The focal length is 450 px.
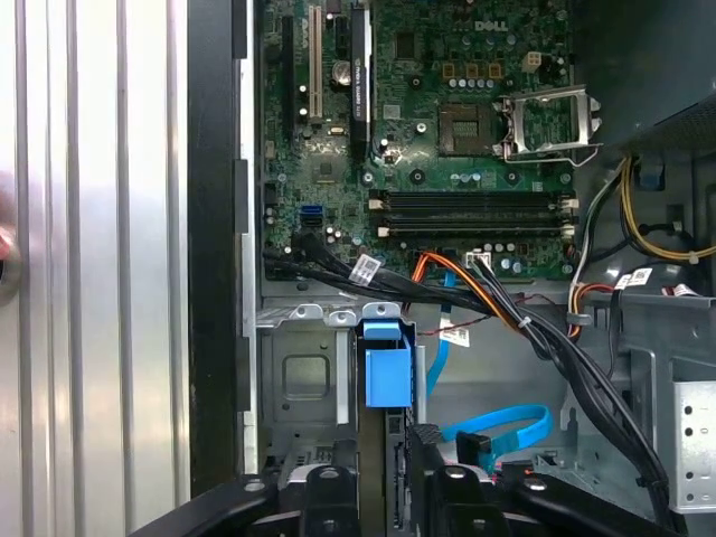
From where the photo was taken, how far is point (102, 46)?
0.36m

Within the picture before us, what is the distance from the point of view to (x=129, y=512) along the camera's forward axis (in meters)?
0.35

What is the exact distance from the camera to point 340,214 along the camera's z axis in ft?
1.13

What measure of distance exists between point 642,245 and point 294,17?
0.31 metres

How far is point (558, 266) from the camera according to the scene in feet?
1.15

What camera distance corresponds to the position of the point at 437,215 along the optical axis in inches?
13.38

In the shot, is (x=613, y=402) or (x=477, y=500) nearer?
(x=477, y=500)

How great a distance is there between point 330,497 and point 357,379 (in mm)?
106

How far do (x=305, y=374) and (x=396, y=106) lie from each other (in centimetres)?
22.3

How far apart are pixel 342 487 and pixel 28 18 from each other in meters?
0.45

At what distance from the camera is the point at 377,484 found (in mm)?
206

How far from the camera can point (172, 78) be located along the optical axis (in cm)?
36.2

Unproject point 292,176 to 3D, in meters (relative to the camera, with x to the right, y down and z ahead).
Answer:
(-0.048, -0.075, 0.342)

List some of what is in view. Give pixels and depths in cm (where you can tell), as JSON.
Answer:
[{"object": "grey sheet-metal drive cage", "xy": [300, 380], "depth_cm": 35.4}, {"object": "green motherboard", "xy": [448, 145], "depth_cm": 34.7}, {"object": "looped blue flat cable", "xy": [503, 431]}]

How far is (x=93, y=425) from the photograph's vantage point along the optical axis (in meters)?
0.35

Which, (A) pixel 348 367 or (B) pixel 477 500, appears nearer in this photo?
(B) pixel 477 500

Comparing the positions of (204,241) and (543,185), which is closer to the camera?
(204,241)

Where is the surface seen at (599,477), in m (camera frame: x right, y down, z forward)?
(0.180, 0.150, 0.324)
